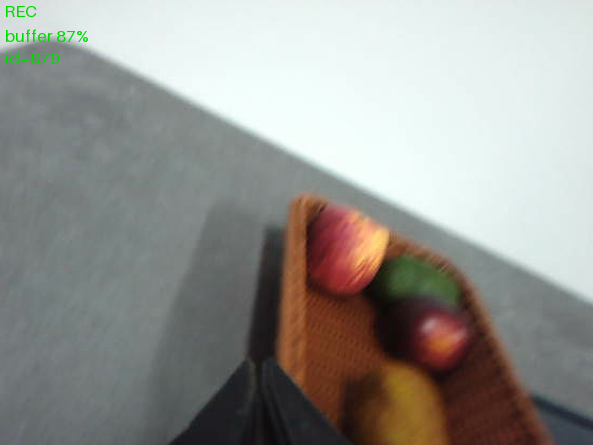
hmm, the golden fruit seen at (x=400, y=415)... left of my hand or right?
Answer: Right
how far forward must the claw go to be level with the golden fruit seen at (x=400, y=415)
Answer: ~13.1 centimeters
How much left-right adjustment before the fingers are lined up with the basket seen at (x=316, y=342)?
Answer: Right by 4.2 centimeters
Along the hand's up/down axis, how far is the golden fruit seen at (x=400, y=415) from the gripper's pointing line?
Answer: Down by 11.7 centimeters
